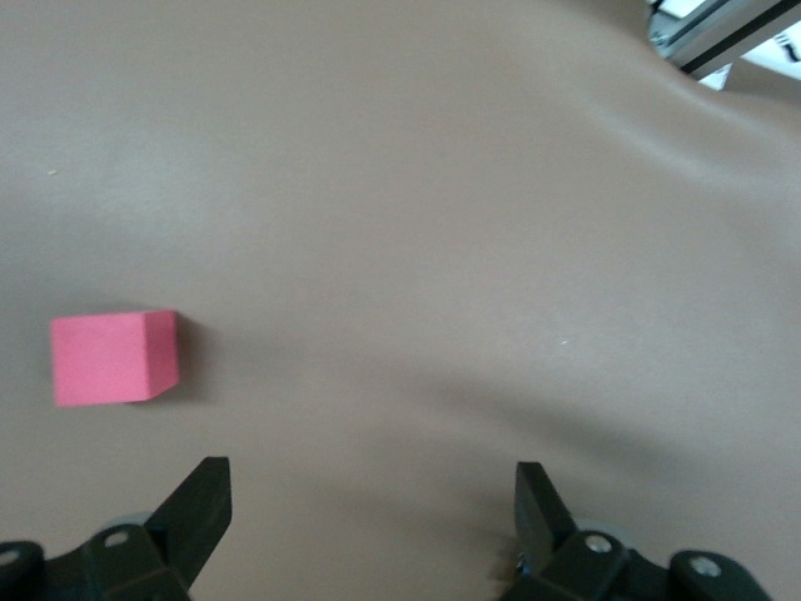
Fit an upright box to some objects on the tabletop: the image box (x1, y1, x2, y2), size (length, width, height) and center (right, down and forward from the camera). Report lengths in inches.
1. pink foam cube: [50, 311, 179, 407]; [2.5, 2.3, 2.4]; [-7.9, 1.5, 13.8] in

